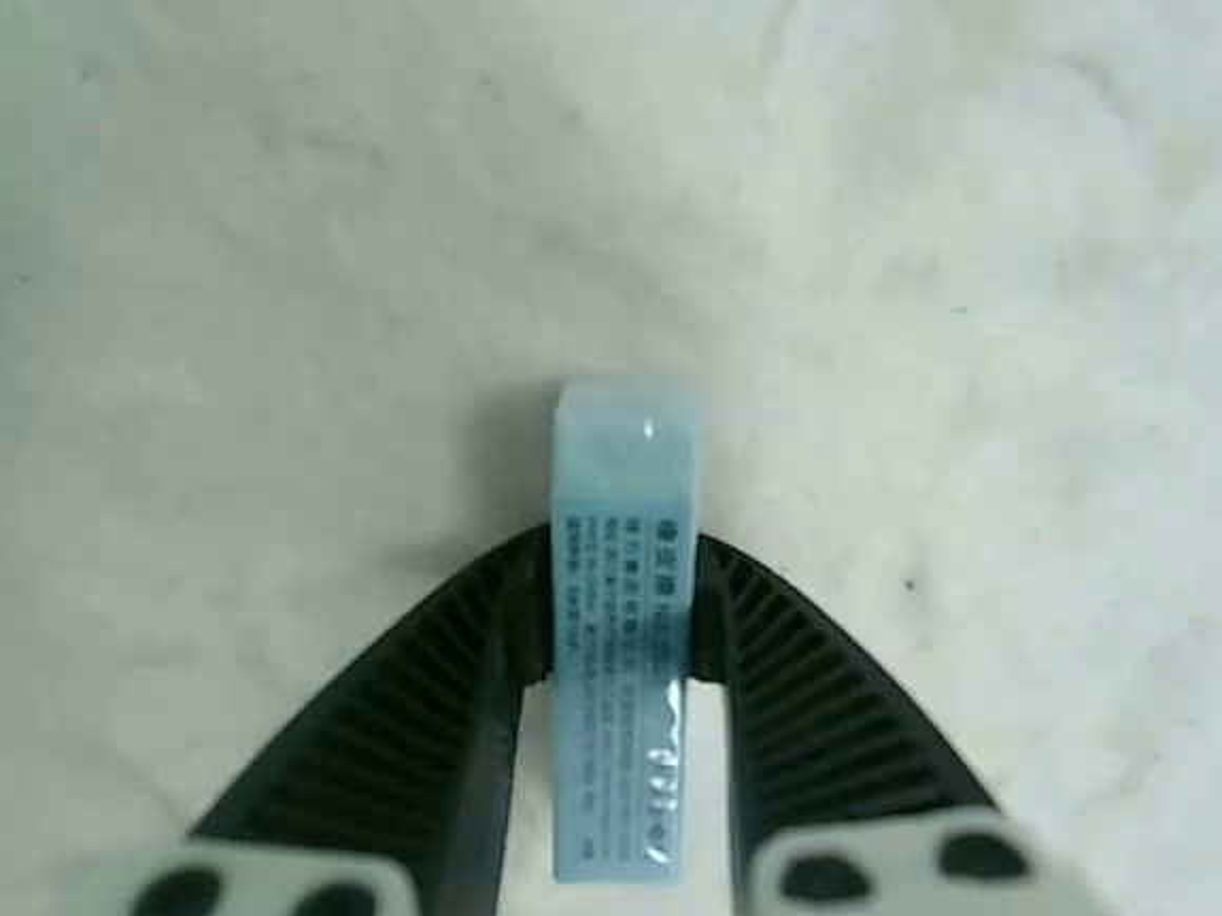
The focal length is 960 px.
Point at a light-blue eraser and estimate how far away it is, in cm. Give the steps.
Position in the image: (625, 666)
Edge pixels: (624, 381), (624, 883)
Size in pixels = 883 - 381 = 502 px
Physical size: about 6.5 cm
Depth = focal length * physical size / size in pixels = 960 * 6.5 / 502 = 12.4 cm
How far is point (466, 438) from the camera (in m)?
0.12
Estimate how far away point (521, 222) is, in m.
0.11
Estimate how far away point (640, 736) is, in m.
0.12
